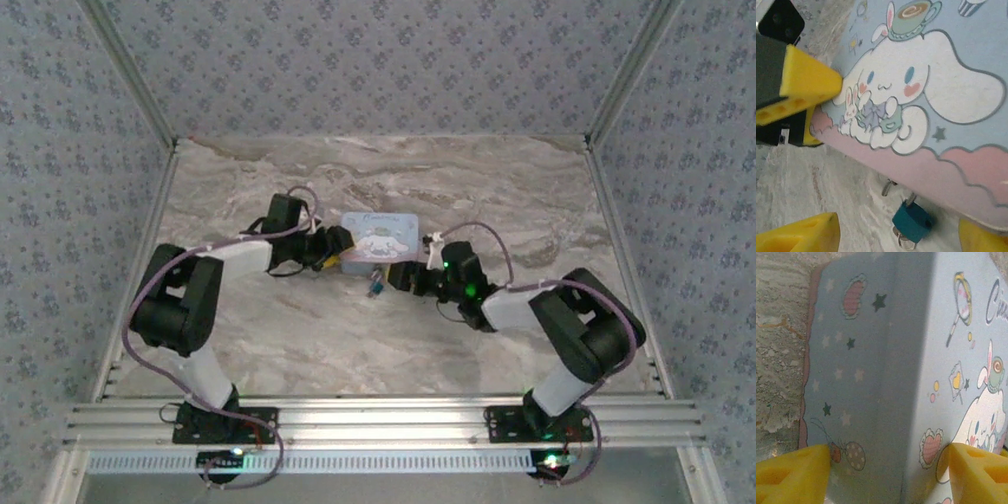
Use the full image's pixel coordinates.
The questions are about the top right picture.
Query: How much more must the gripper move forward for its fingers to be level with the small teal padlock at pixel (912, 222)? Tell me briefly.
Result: 4 centimeters along the approach axis.
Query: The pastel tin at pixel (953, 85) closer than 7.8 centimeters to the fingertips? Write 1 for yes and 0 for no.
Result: 1
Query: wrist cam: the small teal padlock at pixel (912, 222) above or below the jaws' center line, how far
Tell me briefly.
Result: Around 4 centimeters down, I think.
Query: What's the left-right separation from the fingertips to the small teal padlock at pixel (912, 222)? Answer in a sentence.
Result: That's 1 centimeter to the right.
